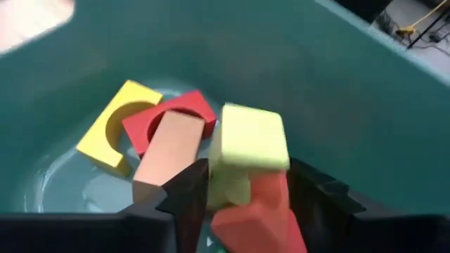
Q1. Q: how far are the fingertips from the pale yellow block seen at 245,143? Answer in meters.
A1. 0.015 m

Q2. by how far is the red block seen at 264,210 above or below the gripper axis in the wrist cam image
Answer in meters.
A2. down: 0.019 m

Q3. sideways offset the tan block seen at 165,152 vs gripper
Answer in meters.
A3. left: 0.047 m

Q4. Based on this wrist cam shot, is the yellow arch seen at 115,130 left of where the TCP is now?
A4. yep

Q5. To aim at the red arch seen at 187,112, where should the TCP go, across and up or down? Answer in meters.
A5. left: 0.039 m and up: 0.008 m

